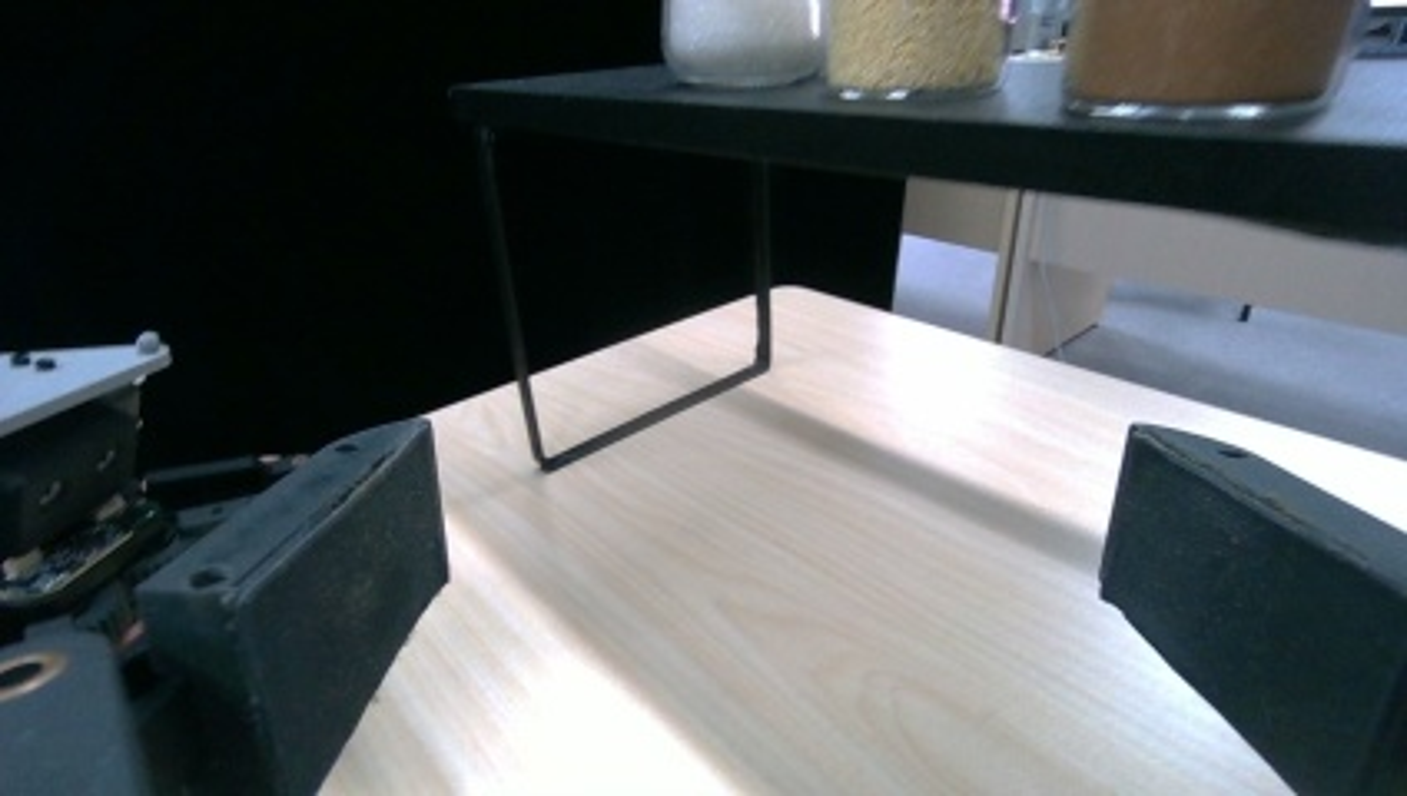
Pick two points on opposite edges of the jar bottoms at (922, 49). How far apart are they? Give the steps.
Real size ≈ 5.1 cm
Edge pixels: (827, 49), (1000, 49)
Size in the image = 1000 - 827 = 173 px
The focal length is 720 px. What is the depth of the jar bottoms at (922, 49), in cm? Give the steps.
Distance from the camera = focal length · real size / size in the image = 720 · 5.1 / 173 = 21.2 cm
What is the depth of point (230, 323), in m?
1.11
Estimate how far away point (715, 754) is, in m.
0.27
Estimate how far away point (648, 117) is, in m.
0.26
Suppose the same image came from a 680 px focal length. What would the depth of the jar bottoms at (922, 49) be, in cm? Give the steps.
Distance from the camera = focal length · real size / size in the image = 680 · 5.1 / 173 = 20.0 cm
